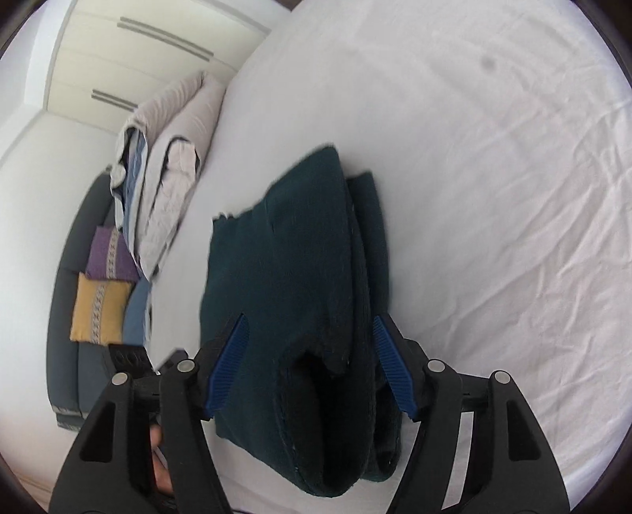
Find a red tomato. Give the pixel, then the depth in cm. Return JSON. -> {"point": null, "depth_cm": null}
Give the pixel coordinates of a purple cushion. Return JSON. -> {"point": [110, 253]}
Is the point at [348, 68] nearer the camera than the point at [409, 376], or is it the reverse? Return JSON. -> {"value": "point at [409, 376]"}
